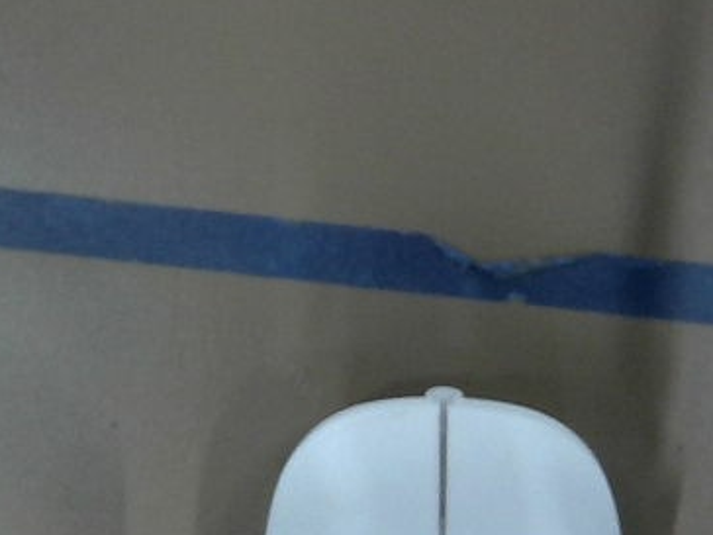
point (473,202) distance from viewpoint: 14 cm
point (473,202) ↔ point (461,334) distance: 2 cm
depth of point (653,477): 15 cm
point (145,416) z distance from camera: 16 cm
estimated depth of point (412,494): 14 cm
distance camera to point (461,334): 15 cm
